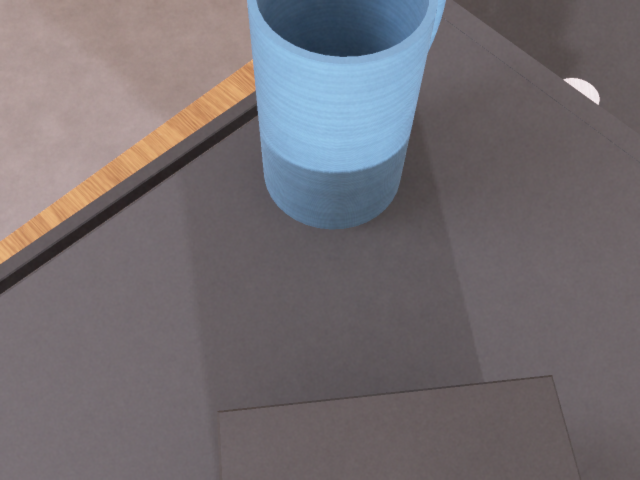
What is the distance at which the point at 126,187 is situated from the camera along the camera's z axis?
51.6 cm

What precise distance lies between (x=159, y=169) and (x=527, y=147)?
289 mm

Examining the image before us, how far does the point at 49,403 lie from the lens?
10.86 inches

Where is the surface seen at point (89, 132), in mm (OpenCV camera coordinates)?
(-527, -246, 1588)

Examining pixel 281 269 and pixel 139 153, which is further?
pixel 139 153

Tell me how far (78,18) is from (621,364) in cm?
175.2

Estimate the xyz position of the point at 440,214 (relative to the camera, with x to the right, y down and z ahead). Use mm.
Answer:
(56, -12, 320)

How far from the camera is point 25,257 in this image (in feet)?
1.597

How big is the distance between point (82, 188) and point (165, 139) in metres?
0.096

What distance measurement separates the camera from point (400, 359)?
287mm

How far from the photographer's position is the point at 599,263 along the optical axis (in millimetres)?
310

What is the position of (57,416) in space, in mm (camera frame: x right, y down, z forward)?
(-103, 69, 273)

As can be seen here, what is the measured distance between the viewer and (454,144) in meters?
0.339

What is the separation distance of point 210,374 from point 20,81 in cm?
158.8

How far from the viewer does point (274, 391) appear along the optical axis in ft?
0.917

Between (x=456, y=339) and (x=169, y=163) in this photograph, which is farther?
(x=169, y=163)

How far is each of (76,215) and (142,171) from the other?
0.058 meters

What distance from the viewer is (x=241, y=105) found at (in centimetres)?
55.4

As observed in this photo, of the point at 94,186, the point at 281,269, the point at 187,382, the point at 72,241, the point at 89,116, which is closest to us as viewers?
the point at 187,382

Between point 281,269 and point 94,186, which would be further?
point 94,186

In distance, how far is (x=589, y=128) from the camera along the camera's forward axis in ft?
1.133

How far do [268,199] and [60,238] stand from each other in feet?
0.776

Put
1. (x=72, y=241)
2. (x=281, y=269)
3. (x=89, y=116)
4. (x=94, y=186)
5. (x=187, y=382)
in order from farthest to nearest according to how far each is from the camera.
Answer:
(x=89, y=116), (x=94, y=186), (x=72, y=241), (x=281, y=269), (x=187, y=382)
